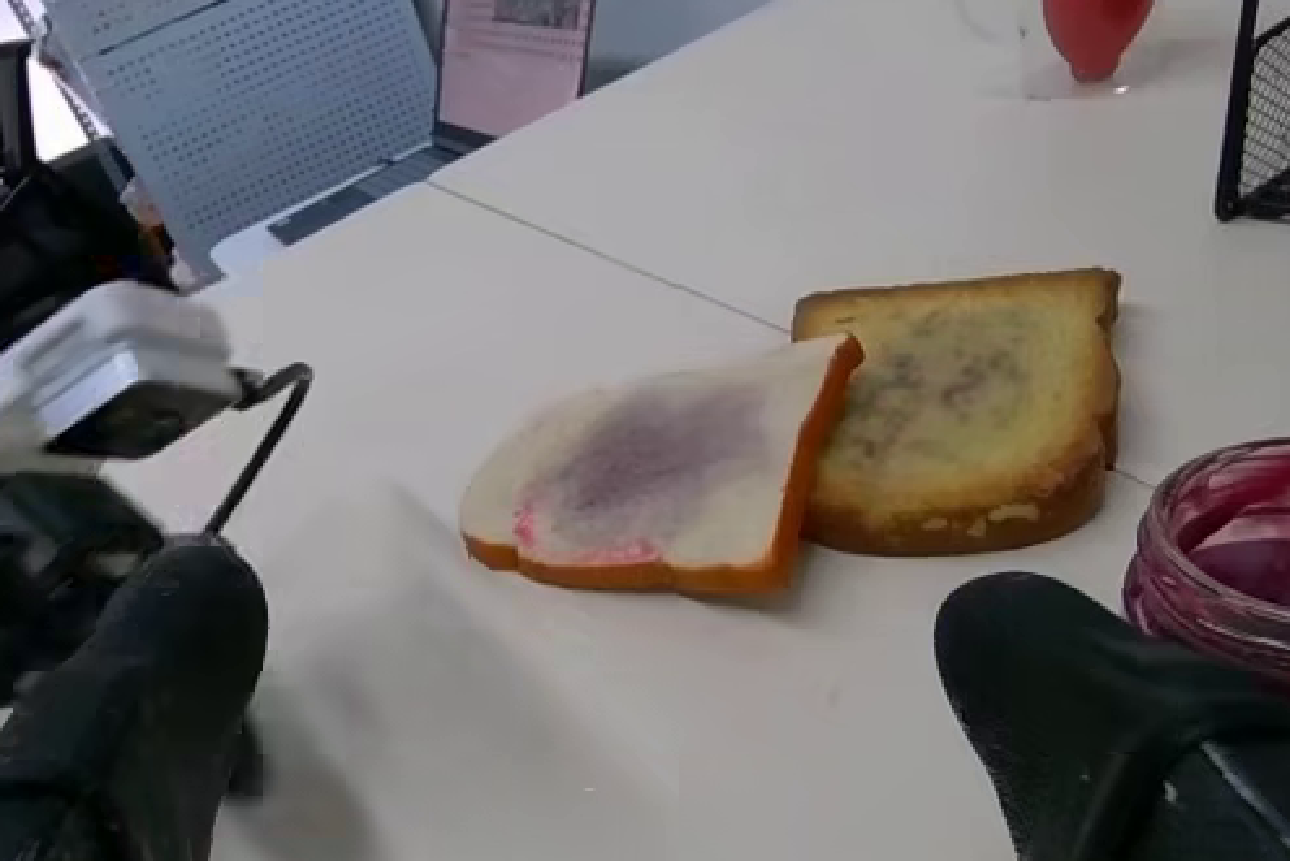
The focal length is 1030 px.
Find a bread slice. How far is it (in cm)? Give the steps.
Pixel: (659, 482)
Edges: (466, 540), (816, 460)
Size in the image = √((816 - 466)² + (540 - 460)²) = 359 px
Physical size ≈ 12.7 cm
Distance = focal length × physical size / size in the image = 1030 × 12.7 / 359 = 36.4 cm
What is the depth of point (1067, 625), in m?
0.085
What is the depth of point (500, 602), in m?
0.350
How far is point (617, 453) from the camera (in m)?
0.381
